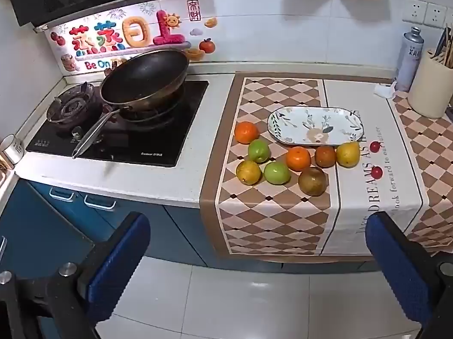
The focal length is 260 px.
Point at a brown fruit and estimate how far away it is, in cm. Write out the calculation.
Position in the image: (312, 180)
Edge pixels: (300, 175), (326, 188)
Apparent size = sqrt((326 - 300)**2 + (188 - 175)**2) = 29 px
True size ~ 6.8 cm
Distance from the camera = focal length * true size / apparent size = 260 * 6.8 / 29 = 61.0 cm
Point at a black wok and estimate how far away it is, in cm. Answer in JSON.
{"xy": [140, 83], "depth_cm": 85.0}
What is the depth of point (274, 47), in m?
0.914
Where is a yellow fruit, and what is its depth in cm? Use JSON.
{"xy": [348, 153], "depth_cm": 62.4}
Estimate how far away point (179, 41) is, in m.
0.922
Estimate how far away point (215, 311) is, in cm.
103.8
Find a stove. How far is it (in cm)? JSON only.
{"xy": [145, 137], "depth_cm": 75.9}
